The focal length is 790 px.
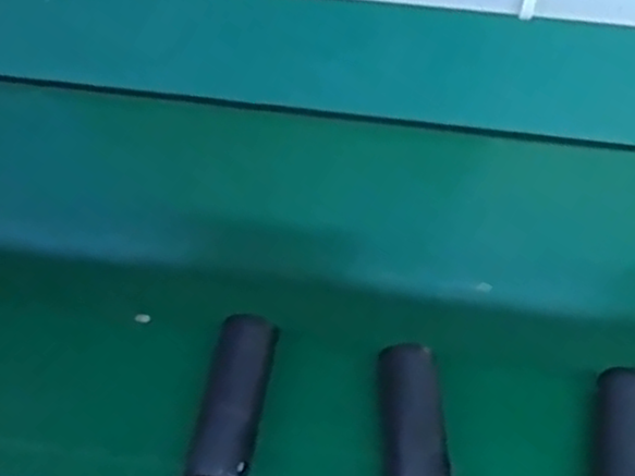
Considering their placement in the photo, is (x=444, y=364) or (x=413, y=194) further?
(x=413, y=194)

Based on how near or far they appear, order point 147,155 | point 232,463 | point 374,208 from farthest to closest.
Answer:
point 374,208, point 147,155, point 232,463

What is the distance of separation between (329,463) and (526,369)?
0.213 meters

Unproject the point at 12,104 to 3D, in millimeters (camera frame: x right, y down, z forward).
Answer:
(-422, -185, 1074)

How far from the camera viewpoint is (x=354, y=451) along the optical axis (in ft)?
2.540

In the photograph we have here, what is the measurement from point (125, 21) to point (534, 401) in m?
0.754

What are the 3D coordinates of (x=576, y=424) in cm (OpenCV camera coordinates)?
(24.2, 17.4, 75.5)

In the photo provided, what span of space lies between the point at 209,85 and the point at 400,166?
39.3 centimetres

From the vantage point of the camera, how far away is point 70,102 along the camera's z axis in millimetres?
1053

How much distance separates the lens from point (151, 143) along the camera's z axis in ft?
3.765

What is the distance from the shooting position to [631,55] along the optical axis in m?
1.091

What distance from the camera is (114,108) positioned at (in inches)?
42.43

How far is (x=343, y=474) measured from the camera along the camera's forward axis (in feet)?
2.480

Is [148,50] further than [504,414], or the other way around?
[148,50]

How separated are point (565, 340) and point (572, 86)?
0.446 meters

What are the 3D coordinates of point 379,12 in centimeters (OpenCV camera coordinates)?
(8.5, -31.2, 109.6)

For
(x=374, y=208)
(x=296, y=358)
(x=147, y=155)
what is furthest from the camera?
(x=374, y=208)

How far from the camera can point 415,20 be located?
1.083 metres

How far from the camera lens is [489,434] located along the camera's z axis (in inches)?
29.52

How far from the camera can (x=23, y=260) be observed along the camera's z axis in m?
0.889

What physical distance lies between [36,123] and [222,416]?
2.008 feet

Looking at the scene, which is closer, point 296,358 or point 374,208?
point 296,358

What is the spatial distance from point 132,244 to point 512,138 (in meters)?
0.621
